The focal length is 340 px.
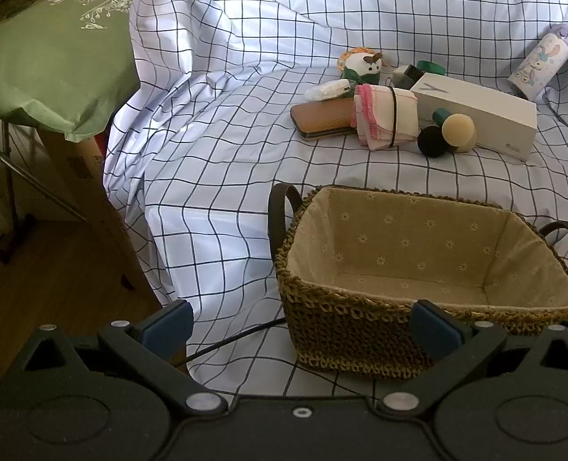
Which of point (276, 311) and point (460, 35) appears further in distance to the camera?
point (460, 35)

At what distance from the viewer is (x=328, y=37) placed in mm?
561

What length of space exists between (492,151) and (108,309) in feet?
3.65

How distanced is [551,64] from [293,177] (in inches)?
20.37

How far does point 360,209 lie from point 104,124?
13.89 inches

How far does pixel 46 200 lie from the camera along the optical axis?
3.978ft

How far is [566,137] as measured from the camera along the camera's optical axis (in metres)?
0.36

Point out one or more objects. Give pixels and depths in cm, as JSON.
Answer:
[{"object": "white box", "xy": [476, 114], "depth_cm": 35.4}, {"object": "brown case", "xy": [323, 120], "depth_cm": 42.0}, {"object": "woven basket", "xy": [426, 291], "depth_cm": 32.8}, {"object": "folded pink-edged cloth", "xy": [383, 116], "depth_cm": 35.9}, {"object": "small plush toy", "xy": [363, 67], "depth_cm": 44.8}, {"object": "printed bottle", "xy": [543, 60], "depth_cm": 40.0}]

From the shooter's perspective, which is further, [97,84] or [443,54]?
[443,54]

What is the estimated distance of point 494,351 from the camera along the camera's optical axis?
0.237 ft

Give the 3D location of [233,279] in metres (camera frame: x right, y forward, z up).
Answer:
(-0.060, 0.394, -0.059)

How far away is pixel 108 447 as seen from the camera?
0.142 feet

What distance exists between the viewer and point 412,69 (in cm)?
43.5

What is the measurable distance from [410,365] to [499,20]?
634mm

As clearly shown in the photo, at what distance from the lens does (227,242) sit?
0.38 metres

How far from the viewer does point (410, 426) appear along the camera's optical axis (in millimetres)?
51

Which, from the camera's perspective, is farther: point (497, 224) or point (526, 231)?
point (497, 224)

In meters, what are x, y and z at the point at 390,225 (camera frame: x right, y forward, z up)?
(0.111, 0.338, 0.005)
